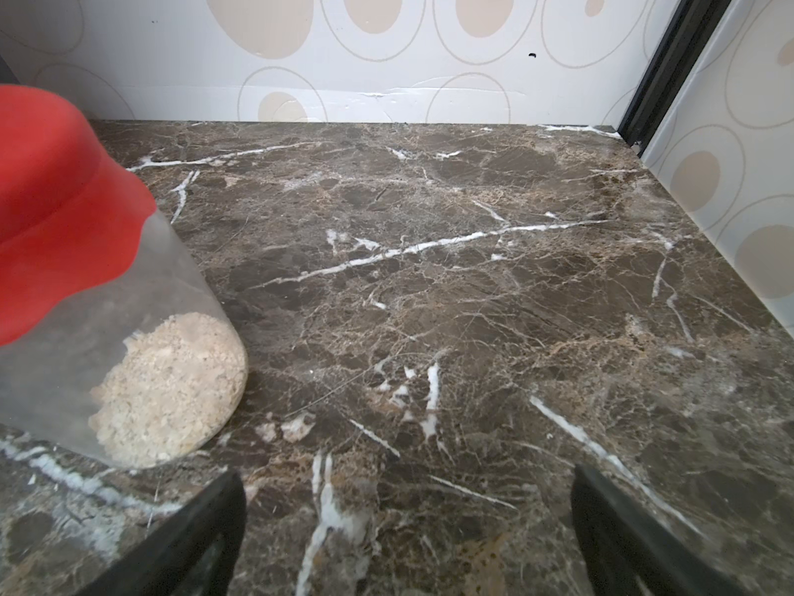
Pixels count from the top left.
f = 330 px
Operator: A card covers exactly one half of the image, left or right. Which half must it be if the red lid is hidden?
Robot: left
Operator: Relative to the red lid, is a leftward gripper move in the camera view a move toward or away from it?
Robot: toward
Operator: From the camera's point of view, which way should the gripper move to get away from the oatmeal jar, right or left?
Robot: right
